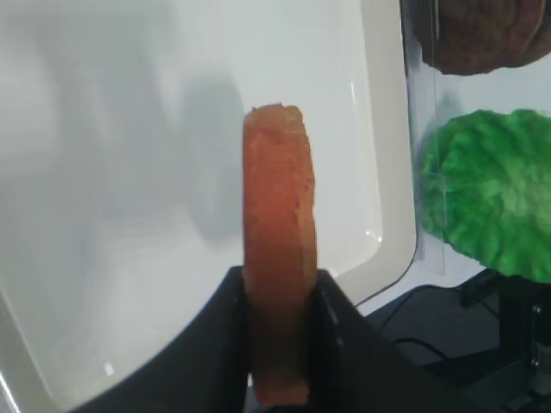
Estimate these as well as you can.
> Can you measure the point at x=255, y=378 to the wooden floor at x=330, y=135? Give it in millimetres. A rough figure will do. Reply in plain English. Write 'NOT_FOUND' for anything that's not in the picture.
NOT_FOUND
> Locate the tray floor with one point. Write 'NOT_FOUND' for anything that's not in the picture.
x=130, y=172
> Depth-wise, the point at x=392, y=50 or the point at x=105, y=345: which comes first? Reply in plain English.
Of the point at x=392, y=50 and the point at x=105, y=345, nearest the camera position is the point at x=105, y=345.
